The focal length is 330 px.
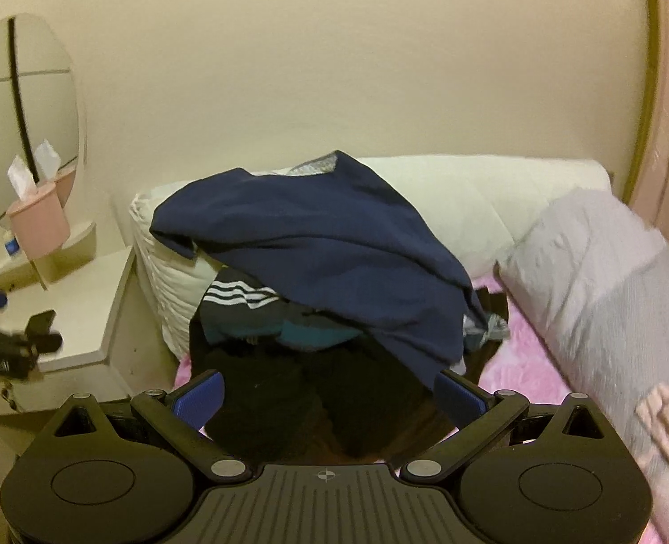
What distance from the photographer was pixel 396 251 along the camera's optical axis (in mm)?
645

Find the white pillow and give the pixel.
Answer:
(438, 198)

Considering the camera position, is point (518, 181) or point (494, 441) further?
point (518, 181)

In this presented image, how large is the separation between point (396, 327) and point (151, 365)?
68.1cm

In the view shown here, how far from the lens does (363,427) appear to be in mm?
553

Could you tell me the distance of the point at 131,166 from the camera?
0.692 meters

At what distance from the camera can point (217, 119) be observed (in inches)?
27.70

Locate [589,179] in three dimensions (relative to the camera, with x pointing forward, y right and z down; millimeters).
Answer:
(977, 1005, -384)

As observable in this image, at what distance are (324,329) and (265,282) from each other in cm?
13.6

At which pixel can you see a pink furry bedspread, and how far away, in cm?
(523, 376), 71.3 cm

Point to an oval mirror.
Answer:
(28, 108)

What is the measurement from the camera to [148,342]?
2.714 ft

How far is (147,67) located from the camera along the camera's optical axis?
1.884ft

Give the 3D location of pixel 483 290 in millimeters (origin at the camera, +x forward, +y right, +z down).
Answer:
(838, 408, 44)

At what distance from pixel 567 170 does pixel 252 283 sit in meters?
1.140

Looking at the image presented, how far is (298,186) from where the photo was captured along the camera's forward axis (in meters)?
0.655

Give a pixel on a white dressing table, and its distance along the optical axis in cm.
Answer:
(86,309), 59.3 cm

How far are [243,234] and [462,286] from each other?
485 mm

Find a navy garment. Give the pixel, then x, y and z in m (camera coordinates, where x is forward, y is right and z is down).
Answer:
[327, 247], at (0.603, -0.013, -0.045)

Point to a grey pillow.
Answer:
(595, 287)

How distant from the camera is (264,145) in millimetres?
774

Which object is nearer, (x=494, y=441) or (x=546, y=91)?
(x=494, y=441)

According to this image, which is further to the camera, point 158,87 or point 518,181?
point 518,181
